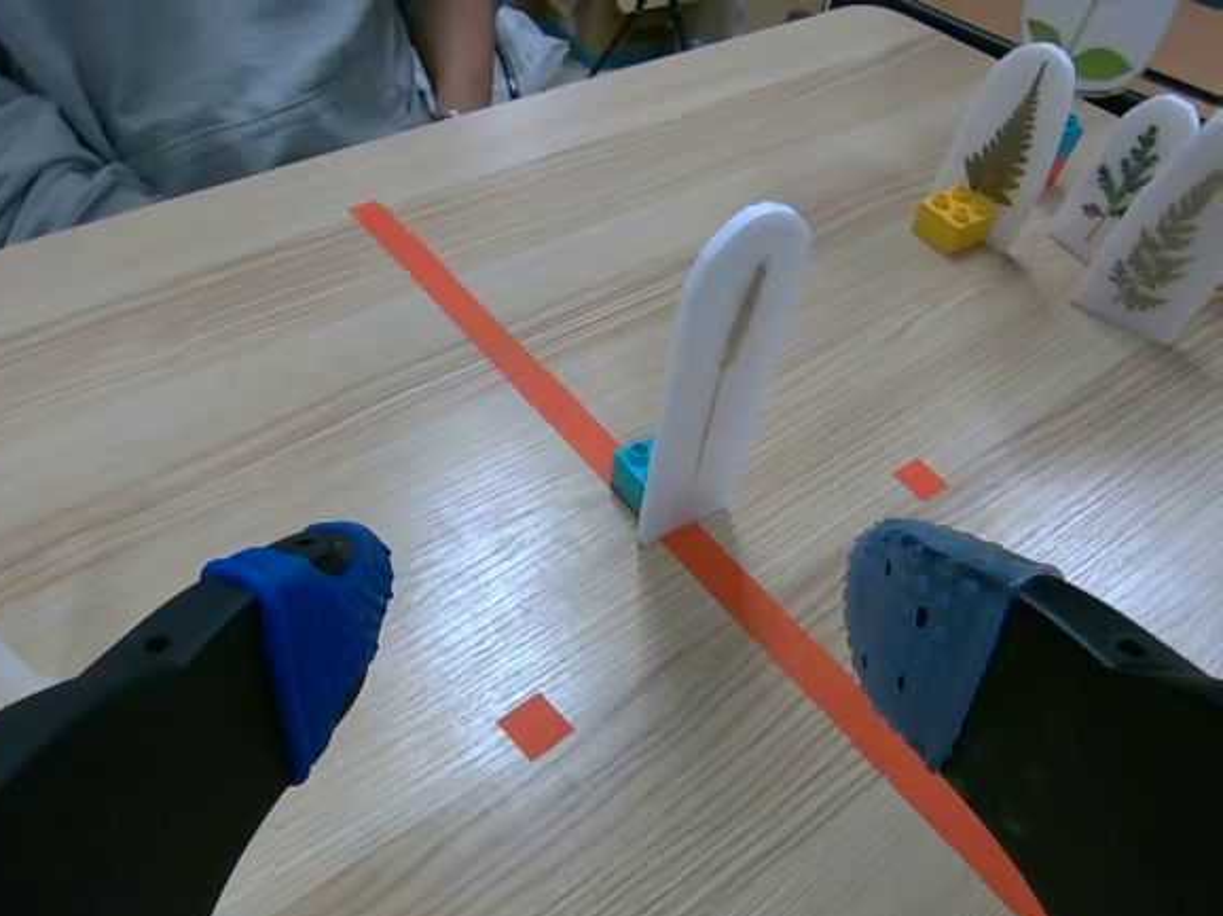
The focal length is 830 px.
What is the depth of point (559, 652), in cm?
32.1
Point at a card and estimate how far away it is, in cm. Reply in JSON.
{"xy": [724, 360], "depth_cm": 28.6}
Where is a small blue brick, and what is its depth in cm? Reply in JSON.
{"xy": [631, 468], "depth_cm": 35.4}
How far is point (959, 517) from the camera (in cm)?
37.4
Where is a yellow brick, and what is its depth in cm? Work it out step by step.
Position in the image: (955, 214)
Edge pixels: (922, 203), (987, 235)
Size in the image = sqrt((987 - 922)^2 + (235 - 203)^2) = 72 px
Physical size ≈ 4.4 cm
Distance from the camera = focal length * physical size / size in the image = 830 * 4.4 / 72 = 50.7 cm
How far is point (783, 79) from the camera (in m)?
0.63
